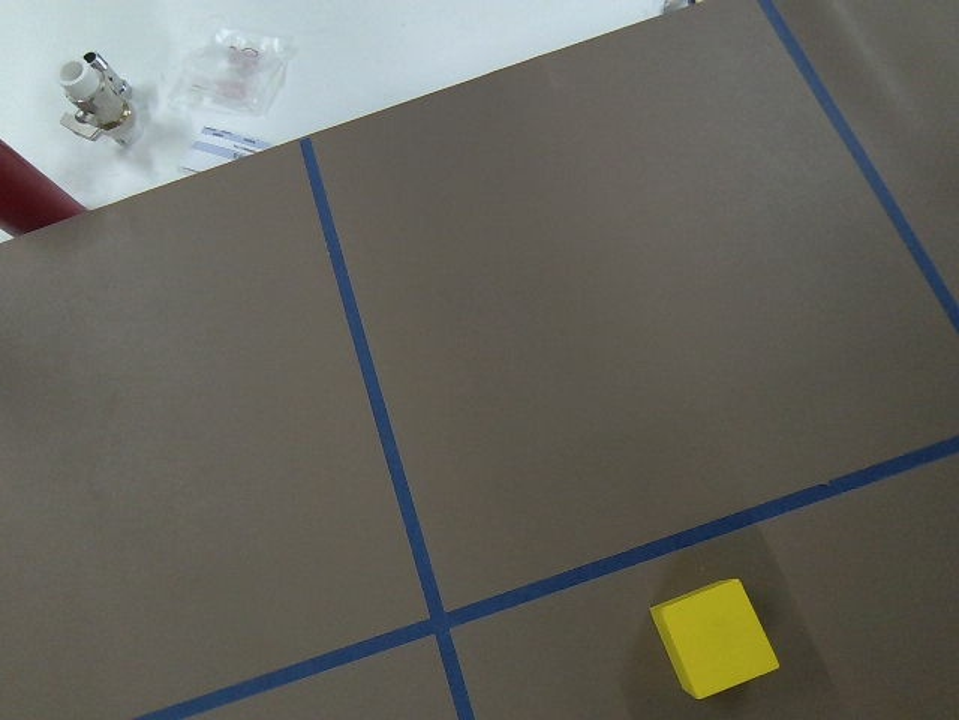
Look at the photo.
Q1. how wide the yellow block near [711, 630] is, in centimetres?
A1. 5.3 centimetres

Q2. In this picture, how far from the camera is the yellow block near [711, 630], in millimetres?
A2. 393 millimetres

